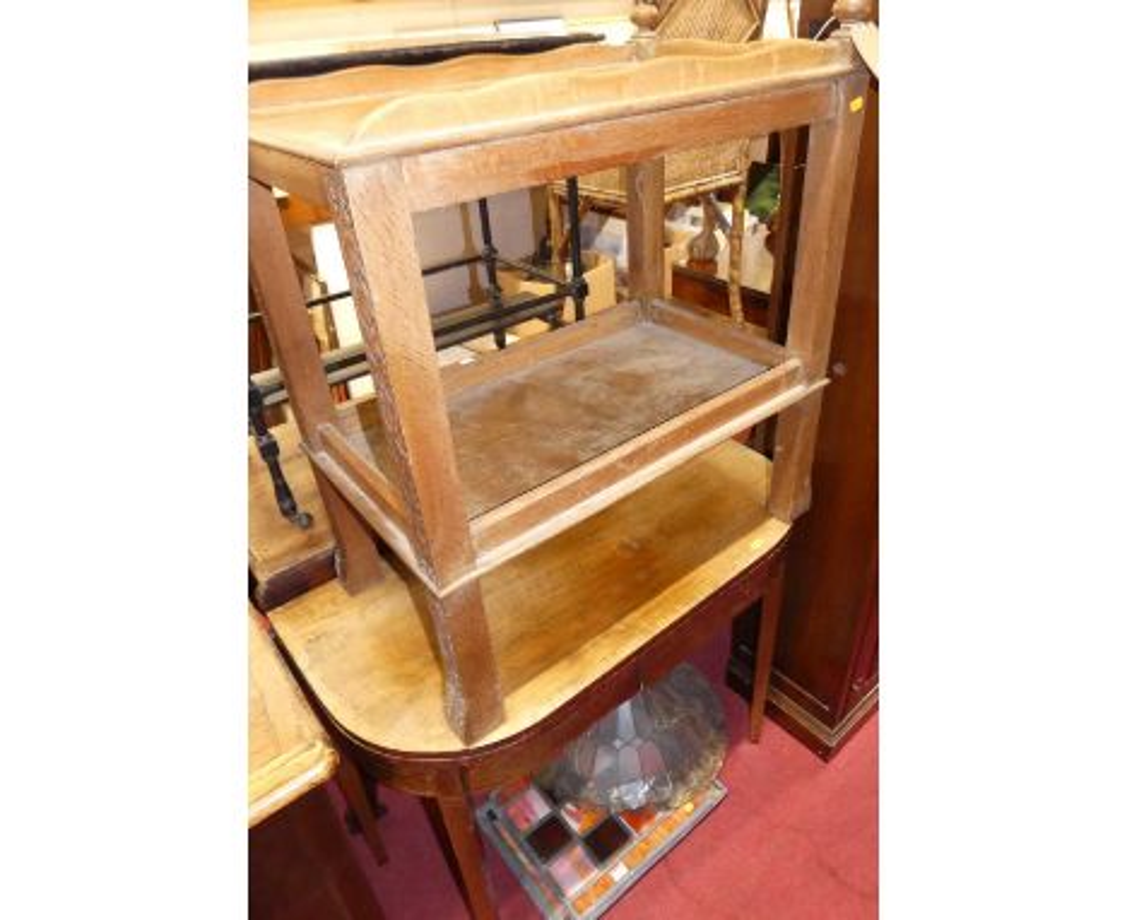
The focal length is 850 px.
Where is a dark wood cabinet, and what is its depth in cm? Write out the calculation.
Location: (836, 519)
Edges: (812, 745), (875, 85)
Size in pixels = sqrt((875 - 812)**2 + (745 - 85)**2) = 663 px
Physical size ~ 127.9 cm
Depth = focal length * physical size / size in pixels = 850 * 127.9 / 663 = 164.0 cm
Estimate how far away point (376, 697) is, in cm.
122.7
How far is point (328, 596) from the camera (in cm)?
139.7
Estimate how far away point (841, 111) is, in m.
1.102
